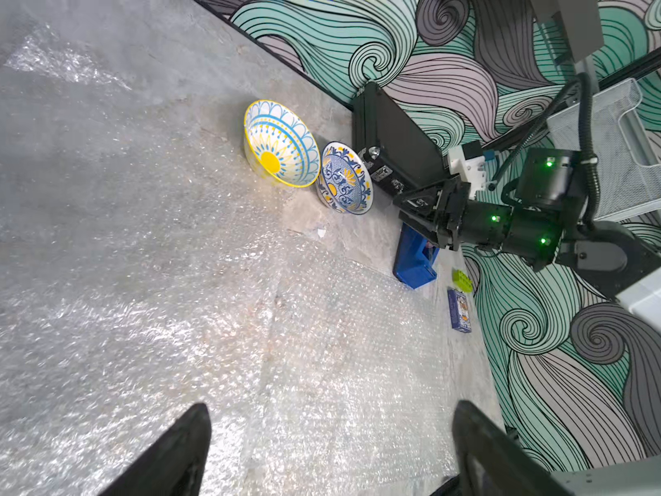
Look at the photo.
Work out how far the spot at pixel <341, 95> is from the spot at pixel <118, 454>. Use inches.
About 27.0 in.

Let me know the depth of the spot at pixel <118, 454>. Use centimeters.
Roughly 22.6 cm.

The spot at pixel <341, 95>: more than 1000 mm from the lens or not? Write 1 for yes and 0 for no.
0

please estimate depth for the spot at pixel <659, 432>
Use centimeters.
That's 55.7 cm.

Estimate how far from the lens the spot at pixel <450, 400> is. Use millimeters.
Maybe 553 mm.

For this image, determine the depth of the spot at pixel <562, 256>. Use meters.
It's roughly 0.327 m from the lens.

